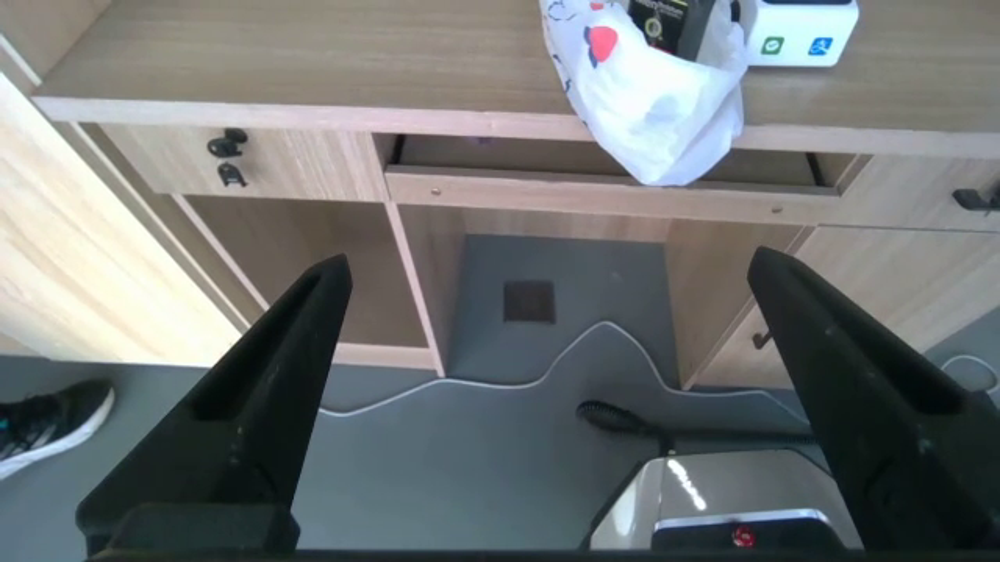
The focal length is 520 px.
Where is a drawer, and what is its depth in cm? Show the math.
Position in the image: (297, 164)
Edge pixels: (129, 159), (384, 166)
Size in pixels = sqrt((384 - 129)^2 + (166 - 159)^2) = 255 px
Physical size: about 27.3 cm
Depth = focal length * physical size / size in pixels = 520 * 27.3 / 255 = 55.7 cm
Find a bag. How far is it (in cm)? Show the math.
Position in the image: (658, 102)
Edge pixels: (643, 36), (643, 183)
Size in pixels = 183 - 36 = 147 px
Physical size: about 10.4 cm
Depth = focal length * physical size / size in pixels = 520 * 10.4 / 147 = 36.8 cm
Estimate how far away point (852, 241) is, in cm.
57.6
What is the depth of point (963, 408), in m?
0.081
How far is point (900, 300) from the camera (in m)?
0.669
